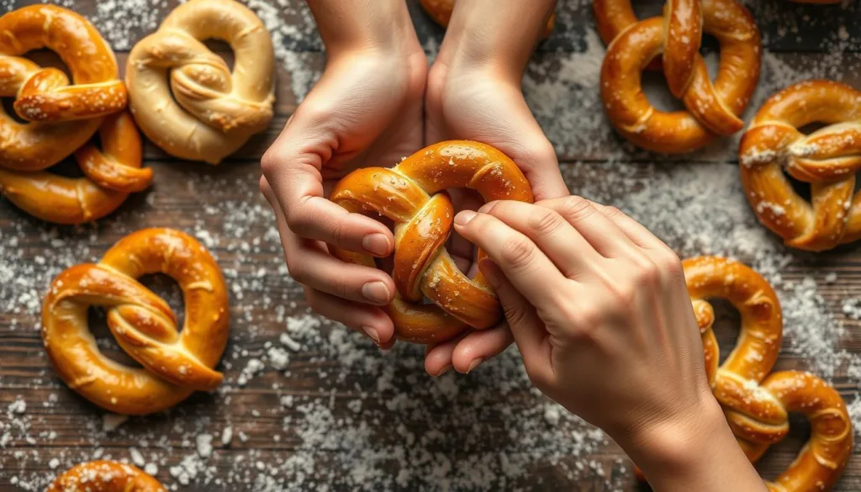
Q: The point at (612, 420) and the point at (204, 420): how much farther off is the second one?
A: 14.5 centimeters.
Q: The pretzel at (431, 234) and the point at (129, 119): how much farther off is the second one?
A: 14.9 centimeters.
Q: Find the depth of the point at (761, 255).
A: 70.7 centimeters.
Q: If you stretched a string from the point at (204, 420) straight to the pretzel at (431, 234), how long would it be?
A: 24.0 centimeters.
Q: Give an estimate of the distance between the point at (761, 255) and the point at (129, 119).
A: 43.0 centimeters.
